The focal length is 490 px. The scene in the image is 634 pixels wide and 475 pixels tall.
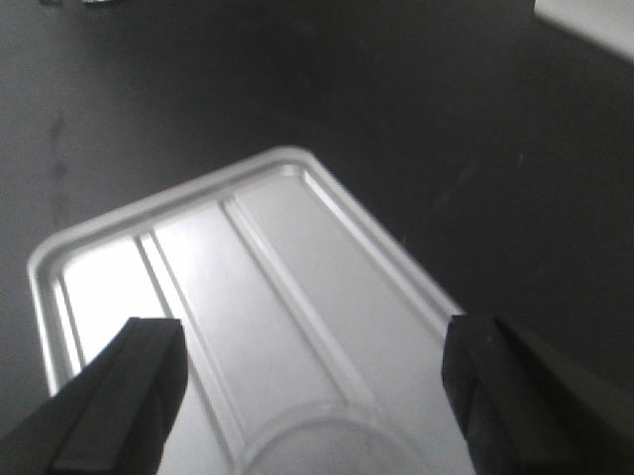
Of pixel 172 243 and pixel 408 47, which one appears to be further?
pixel 408 47

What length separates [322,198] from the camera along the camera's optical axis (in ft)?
0.86

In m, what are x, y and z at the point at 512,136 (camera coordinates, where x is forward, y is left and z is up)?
(0.292, -0.114, 0.052)

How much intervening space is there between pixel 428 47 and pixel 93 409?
0.36m

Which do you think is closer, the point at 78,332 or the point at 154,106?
the point at 78,332

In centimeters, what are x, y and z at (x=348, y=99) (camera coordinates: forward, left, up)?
(33.2, -2.0, 8.4)

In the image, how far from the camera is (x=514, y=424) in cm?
7.7

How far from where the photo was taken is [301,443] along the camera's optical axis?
173 mm

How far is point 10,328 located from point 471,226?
215mm

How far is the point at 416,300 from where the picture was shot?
0.694 feet

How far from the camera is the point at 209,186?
0.875ft

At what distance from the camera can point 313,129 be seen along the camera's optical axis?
0.31 meters

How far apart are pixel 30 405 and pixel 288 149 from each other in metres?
0.18

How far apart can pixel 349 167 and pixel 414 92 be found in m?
0.09

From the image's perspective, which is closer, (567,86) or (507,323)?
(507,323)

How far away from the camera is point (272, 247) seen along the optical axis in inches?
9.38

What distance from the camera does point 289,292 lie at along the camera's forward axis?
0.718 ft

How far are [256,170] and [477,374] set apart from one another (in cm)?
20.5

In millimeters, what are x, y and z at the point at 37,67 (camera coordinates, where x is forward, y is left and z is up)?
(391, 222, 124)

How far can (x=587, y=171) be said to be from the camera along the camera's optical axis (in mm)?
266

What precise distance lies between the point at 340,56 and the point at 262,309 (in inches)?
9.18

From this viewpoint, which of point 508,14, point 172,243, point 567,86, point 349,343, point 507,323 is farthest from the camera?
point 508,14

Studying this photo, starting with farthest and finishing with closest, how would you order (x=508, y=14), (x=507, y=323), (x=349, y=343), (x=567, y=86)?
(x=508, y=14) → (x=567, y=86) → (x=349, y=343) → (x=507, y=323)
